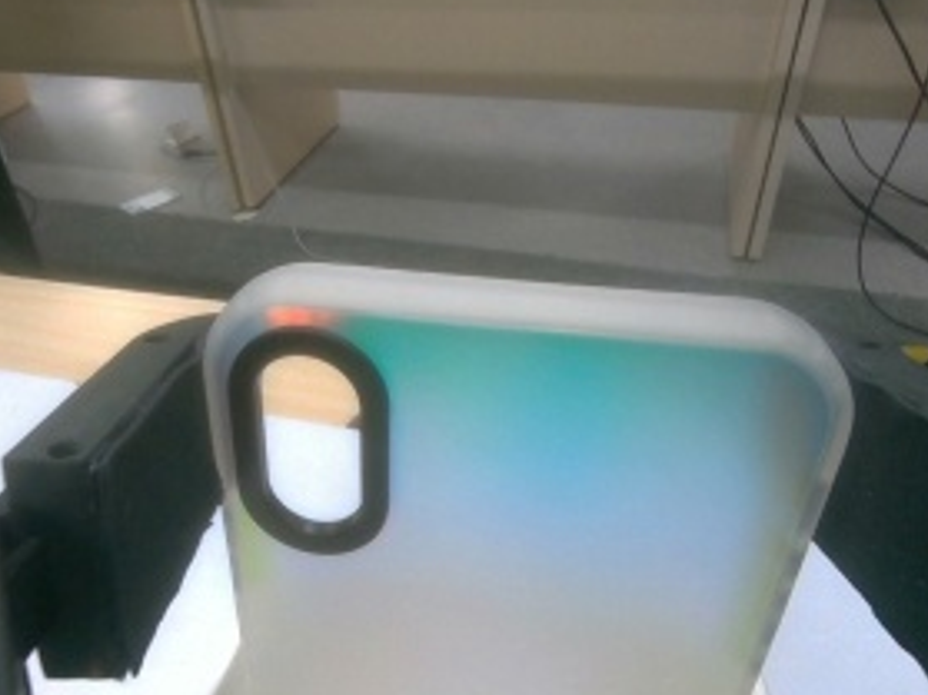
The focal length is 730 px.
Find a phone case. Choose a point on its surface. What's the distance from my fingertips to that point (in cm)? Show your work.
Where the fingertips would meet: at (489, 349), depth ~ 11.2 cm
Phone case: at (607, 427), depth ~ 7.9 cm
Ahead = object depth - fingertip depth = 7.9 - 11.2 = -3.3 cm
Right of the fingertips ~ 1.0 cm
Down from the fingertips ~ 0.7 cm
Straight-line distance = sqrt(ahead**2 + right**2 + down**2) = sqrt((-3.3)**2 + 1.0**2 + 0.7**2) = 3.5 cm
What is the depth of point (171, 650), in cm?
24.0
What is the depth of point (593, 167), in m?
1.918
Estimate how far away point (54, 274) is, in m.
1.632
